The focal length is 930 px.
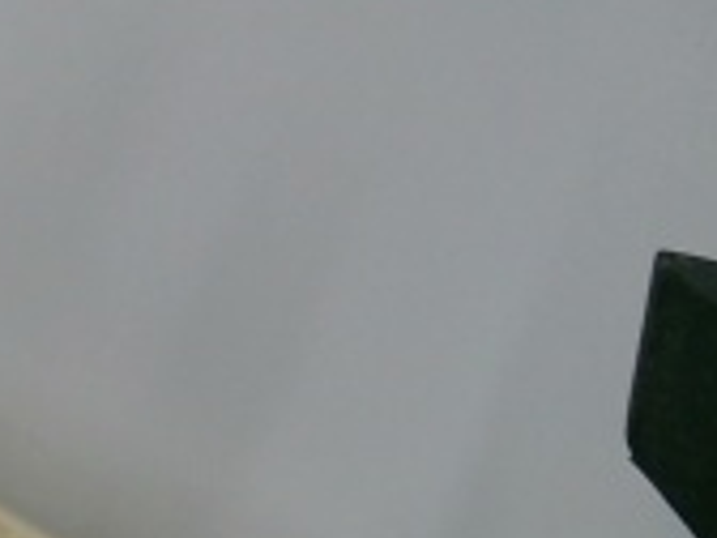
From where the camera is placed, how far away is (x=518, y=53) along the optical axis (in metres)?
0.31

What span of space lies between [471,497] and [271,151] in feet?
0.42

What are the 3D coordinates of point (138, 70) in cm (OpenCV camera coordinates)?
(-8.1, -7.3, 33.2)

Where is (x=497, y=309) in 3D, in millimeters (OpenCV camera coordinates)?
(39, 12, 286)

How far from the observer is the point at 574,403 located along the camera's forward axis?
0.28 metres

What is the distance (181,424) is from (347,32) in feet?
0.47

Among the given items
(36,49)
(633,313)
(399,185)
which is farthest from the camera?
(36,49)

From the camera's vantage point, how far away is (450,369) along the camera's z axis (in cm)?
28.3

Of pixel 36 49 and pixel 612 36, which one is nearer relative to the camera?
pixel 612 36

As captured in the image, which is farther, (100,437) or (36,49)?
(36,49)

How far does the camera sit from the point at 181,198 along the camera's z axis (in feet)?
1.02

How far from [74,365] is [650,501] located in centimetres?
17.5

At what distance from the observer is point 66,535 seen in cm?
28.0

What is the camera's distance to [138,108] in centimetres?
32.6

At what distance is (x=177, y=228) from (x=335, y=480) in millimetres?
98

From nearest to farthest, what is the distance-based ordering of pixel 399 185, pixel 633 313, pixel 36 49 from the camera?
pixel 633 313, pixel 399 185, pixel 36 49

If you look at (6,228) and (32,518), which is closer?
(32,518)

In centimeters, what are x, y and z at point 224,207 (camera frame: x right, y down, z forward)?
(-4.6, -2.1, 30.9)

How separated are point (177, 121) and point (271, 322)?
8.3 cm

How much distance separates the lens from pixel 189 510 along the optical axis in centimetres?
27.9

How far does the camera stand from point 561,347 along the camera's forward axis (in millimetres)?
280

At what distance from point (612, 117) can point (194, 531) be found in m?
0.18

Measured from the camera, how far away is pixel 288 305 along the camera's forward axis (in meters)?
0.29
